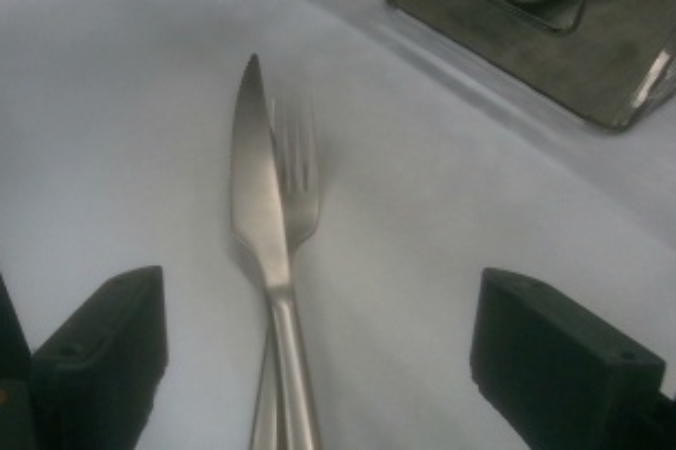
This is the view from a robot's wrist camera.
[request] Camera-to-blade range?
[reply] 18.9 centimetres
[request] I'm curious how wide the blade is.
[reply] 1.7 centimetres
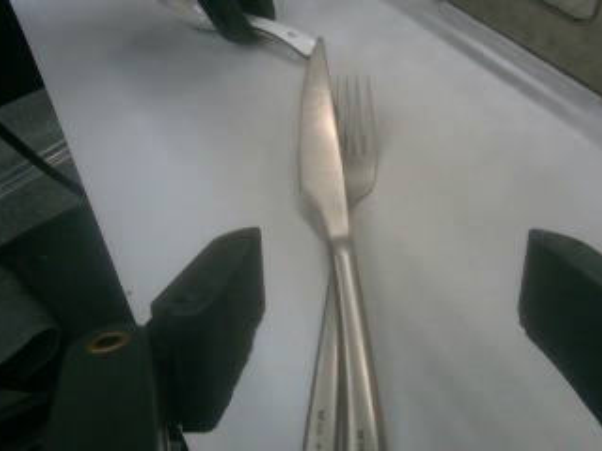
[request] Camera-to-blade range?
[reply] 19.0 centimetres
